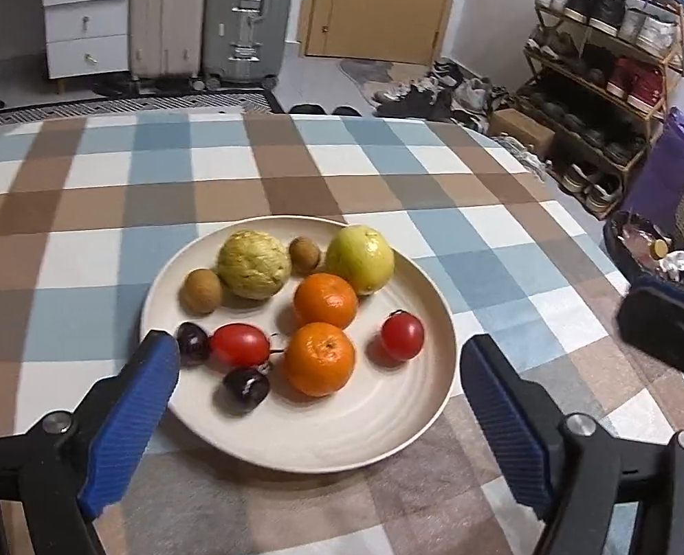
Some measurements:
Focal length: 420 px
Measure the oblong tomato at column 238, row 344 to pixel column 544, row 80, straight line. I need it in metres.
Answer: It's about 2.529 metres.
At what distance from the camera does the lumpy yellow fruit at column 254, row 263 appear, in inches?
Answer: It's 13.2 inches away.
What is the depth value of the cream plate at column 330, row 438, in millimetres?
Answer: I'd say 295 millimetres.
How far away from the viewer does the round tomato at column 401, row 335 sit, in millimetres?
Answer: It's about 343 millimetres away.
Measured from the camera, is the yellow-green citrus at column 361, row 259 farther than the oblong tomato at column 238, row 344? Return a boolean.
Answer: True
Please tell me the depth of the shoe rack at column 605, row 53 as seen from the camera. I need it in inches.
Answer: About 65.6 inches.
